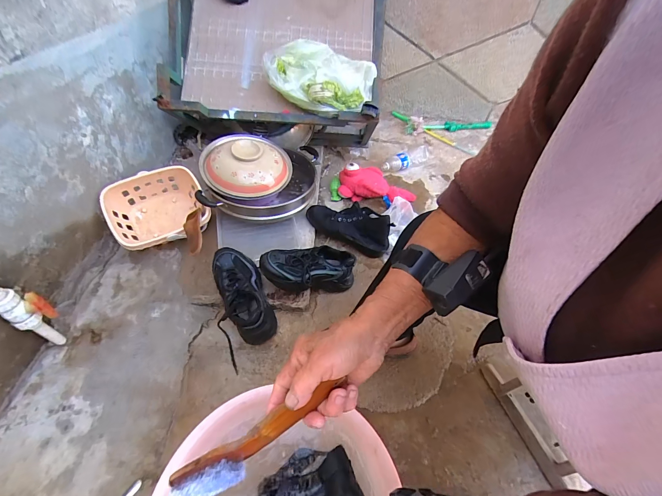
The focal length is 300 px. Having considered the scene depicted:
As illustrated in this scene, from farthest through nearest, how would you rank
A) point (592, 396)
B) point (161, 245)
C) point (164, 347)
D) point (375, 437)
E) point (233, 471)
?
point (161, 245) → point (164, 347) → point (375, 437) → point (233, 471) → point (592, 396)

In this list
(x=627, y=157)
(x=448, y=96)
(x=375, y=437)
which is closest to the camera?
(x=627, y=157)

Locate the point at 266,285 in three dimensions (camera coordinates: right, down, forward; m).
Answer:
(-0.168, 0.099, 0.791)

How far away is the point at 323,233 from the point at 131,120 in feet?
2.143

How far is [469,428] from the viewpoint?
616 mm

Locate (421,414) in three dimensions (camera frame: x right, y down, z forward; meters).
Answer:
(0.189, 0.349, 0.632)

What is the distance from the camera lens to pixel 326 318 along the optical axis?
0.756 meters

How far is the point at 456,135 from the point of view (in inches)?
55.57

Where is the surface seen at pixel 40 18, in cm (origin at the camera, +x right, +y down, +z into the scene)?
(-58.6, -46.5, 60.9)

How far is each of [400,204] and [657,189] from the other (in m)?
0.804

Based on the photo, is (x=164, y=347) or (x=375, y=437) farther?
(x=164, y=347)

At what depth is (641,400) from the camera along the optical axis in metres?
0.177

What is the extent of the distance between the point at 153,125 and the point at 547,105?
1.100 metres

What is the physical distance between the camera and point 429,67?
4.384 ft

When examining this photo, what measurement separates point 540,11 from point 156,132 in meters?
1.493

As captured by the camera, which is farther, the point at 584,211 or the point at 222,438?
the point at 222,438

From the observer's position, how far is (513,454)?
1.958ft

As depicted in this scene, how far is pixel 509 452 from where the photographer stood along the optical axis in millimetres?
598

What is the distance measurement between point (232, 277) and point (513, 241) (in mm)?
612

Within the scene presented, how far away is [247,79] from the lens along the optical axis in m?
0.911

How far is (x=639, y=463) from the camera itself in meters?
0.168

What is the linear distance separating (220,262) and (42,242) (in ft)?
1.177

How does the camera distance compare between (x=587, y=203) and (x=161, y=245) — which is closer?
(x=587, y=203)
